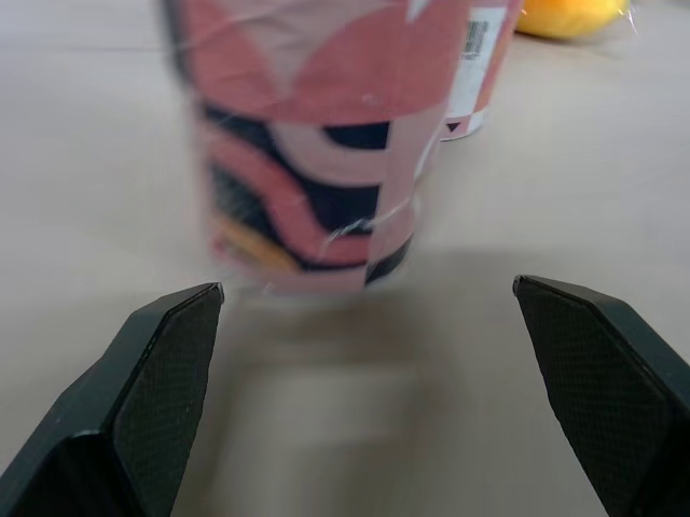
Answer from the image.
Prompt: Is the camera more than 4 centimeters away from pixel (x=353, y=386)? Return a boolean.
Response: true

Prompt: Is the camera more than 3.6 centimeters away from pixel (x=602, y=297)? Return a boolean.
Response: true

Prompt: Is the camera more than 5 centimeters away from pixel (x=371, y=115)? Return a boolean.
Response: true

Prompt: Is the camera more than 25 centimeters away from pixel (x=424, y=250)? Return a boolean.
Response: false

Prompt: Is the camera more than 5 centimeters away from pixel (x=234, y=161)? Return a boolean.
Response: true

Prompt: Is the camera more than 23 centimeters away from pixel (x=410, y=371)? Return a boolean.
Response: false

